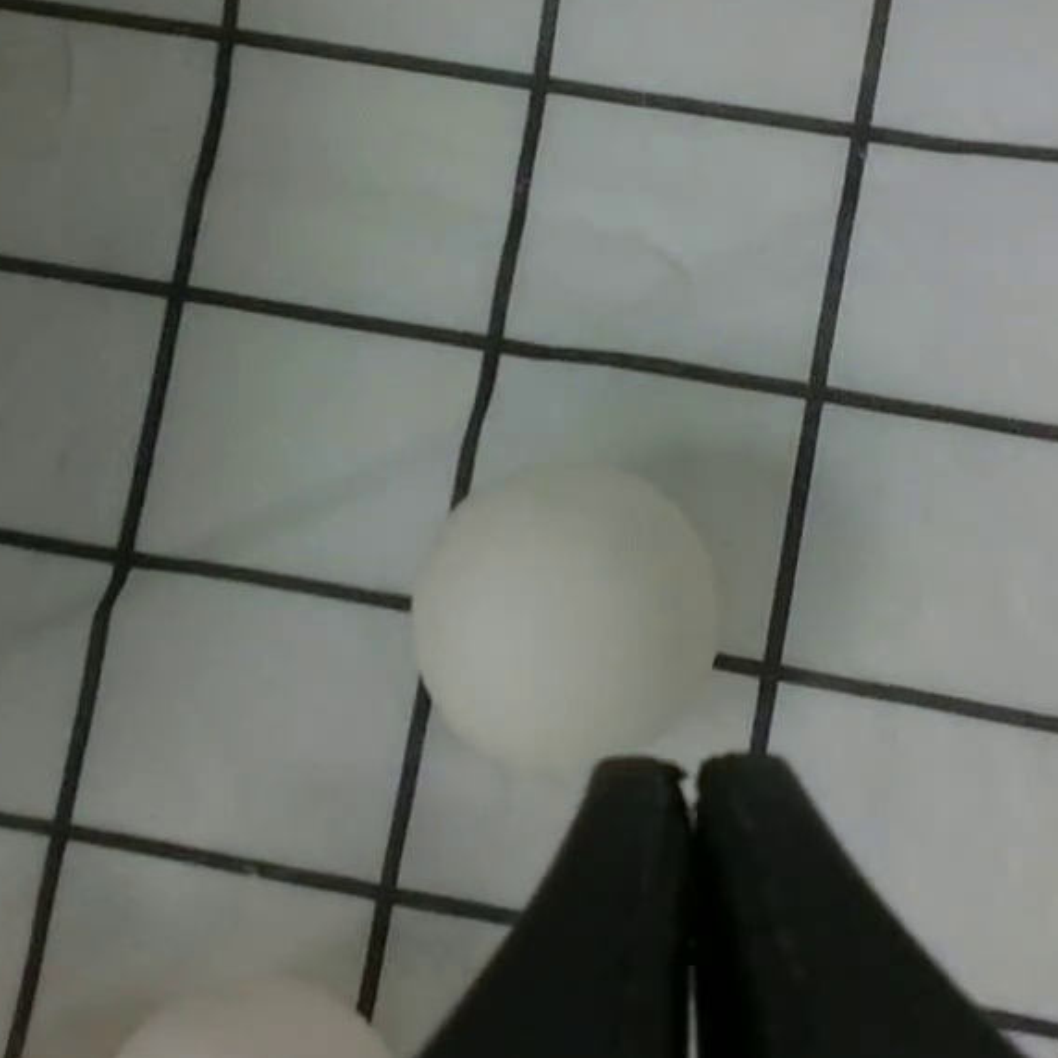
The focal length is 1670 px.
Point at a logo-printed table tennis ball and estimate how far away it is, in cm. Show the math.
Location: (565, 590)
Edge pixels: (418, 664), (713, 566)
Span in the image = sqrt((713 - 418)^2 + (664 - 566)^2) = 311 px
Real span ≈ 4.0 cm
Distance = focal length * real span / span in the image = 1670 * 4.0 / 311 = 21.5 cm
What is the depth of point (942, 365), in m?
0.238
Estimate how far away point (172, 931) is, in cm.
23.5
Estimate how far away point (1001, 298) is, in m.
0.238
